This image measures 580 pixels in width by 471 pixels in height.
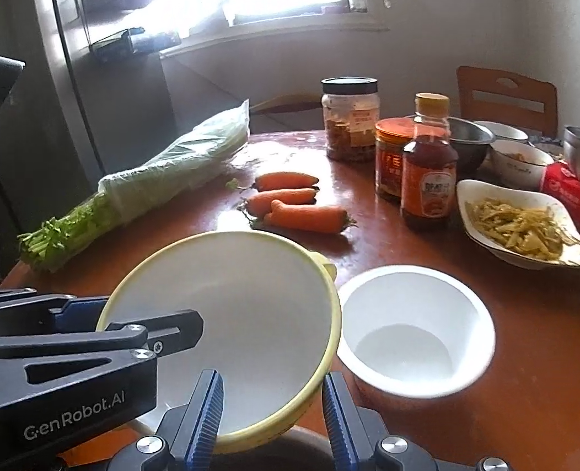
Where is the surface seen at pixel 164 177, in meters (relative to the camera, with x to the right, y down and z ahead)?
(-0.179, -0.087, 0.462)

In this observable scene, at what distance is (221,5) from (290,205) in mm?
1263

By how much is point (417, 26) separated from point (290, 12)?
0.51 m

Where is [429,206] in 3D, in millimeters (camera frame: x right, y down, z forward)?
(152, -35, 349)

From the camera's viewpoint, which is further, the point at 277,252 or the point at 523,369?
the point at 523,369

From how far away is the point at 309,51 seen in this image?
1227 mm

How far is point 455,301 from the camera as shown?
21.7cm

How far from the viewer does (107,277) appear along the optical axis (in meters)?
0.36

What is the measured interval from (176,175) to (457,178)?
427mm

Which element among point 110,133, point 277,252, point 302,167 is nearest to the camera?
point 277,252

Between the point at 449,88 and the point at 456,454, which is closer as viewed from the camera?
the point at 456,454

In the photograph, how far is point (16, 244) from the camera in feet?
3.52

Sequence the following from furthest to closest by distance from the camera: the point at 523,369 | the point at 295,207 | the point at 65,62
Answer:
the point at 65,62 > the point at 295,207 > the point at 523,369

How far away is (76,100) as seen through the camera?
0.80 m

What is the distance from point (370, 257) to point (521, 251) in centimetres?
17.0

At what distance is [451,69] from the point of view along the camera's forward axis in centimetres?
116.4

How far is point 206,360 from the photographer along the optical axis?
0.536 ft

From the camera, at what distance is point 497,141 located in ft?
1.58

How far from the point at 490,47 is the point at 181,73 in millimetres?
1294

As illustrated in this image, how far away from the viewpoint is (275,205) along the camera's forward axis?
1.304 feet

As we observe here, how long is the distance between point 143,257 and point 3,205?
1104 mm

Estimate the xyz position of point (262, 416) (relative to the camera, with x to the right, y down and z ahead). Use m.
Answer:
(-0.012, 0.078, 0.131)

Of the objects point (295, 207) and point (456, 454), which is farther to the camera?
point (295, 207)
